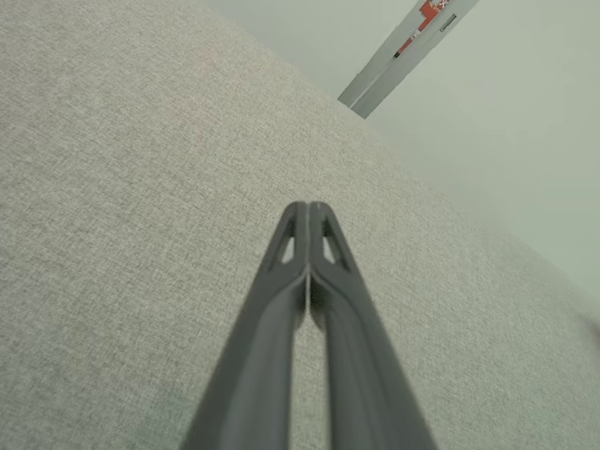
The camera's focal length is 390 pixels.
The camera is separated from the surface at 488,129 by 78.0 centimeters.
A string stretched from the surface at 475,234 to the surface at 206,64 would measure 32.4 centimeters.
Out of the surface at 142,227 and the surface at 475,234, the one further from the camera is the surface at 475,234.
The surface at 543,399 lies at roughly 30.4 centimeters from the camera.
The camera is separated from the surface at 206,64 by 30.3 centimeters.
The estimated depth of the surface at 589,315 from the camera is 50.2 centimeters.
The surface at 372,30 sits 67.6 centimeters from the camera.
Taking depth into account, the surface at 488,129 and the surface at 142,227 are 78.3 centimeters apart.
